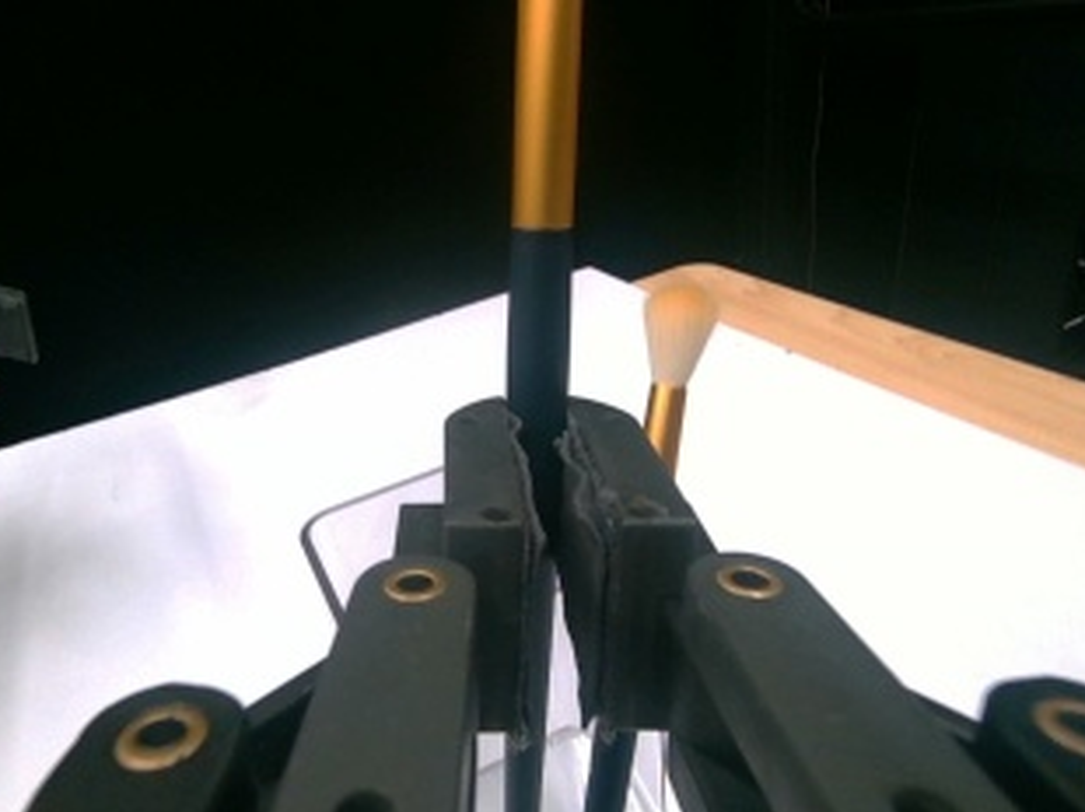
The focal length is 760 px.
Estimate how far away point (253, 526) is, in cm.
34.4
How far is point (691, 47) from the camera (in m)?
1.16
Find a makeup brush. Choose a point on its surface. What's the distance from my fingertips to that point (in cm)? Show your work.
Where the fingertips would meet: at (528, 464), depth ≈ 11.2 cm
Makeup brush: at (684, 306), depth ≈ 13.4 cm
Forward = object depth − fingertip depth = 13.4 − 11.2 = 2.2 cm
Right of the fingertips ≈ 2.9 cm
Down from the fingertips ≈ -2.7 cm
Distance = √(forward² + right² + down²) = √(2.2² + 2.9² + (-2.7)²) = 4.5 cm
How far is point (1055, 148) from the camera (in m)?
1.22
